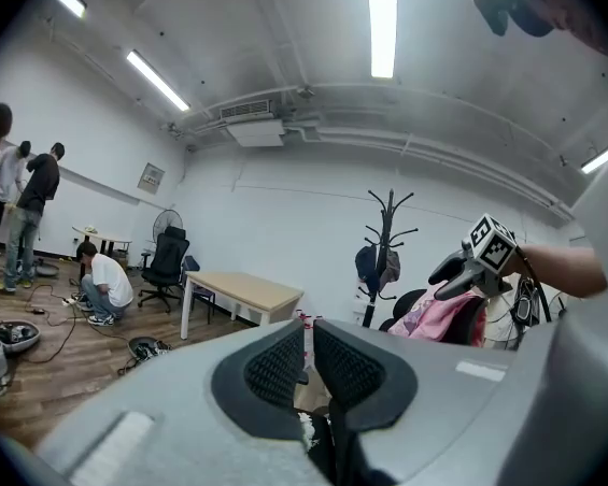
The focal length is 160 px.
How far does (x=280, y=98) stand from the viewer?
6.479 ft

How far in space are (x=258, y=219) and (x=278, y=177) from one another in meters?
0.785

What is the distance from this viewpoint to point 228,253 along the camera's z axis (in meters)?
2.625

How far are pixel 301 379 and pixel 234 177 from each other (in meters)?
3.257

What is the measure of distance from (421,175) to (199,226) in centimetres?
399.9

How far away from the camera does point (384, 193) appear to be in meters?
2.115

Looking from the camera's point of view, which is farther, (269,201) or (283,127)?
(269,201)

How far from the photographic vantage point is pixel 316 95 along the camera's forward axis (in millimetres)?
1983

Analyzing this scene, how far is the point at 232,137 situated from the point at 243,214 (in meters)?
1.828

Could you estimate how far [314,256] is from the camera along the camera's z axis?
2.231 m

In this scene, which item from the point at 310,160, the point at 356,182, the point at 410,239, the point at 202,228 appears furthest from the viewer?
the point at 202,228

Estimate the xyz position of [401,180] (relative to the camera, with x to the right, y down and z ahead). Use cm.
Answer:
(143.4, -92.7, 207.7)

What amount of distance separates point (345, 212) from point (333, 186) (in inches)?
18.02

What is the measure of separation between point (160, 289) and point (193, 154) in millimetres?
3482

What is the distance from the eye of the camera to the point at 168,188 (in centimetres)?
314.4

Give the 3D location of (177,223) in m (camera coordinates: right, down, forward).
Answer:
(-2.358, -0.364, 2.582)

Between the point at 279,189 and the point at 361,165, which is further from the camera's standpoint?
the point at 279,189

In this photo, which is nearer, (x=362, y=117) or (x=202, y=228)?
(x=362, y=117)

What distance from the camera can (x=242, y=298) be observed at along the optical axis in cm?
124.8

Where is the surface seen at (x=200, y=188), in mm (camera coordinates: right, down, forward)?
(-2261, -1183, 3130)

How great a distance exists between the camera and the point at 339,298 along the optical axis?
203.8cm

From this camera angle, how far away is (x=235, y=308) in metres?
2.318

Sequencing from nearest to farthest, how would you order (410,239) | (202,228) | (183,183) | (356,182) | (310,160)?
(410,239) → (356,182) → (310,160) → (202,228) → (183,183)
